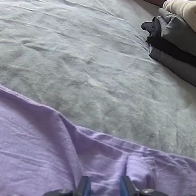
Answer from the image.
> Tell me the distance between the bed located at (46, 35) and the spot at (97, 34).
about 0.122 m
> Camera-to-bed located at (46, 35) range?
about 0.316 m
> depth from camera for the spot at (69, 8)
about 0.442 m
> Next, the distance between the spot at (14, 25) and the spot at (69, 8).
about 0.177 m
> Tell me if the spot at (14, 25) is beyond 0.1 m from the camera. Yes or no?
yes
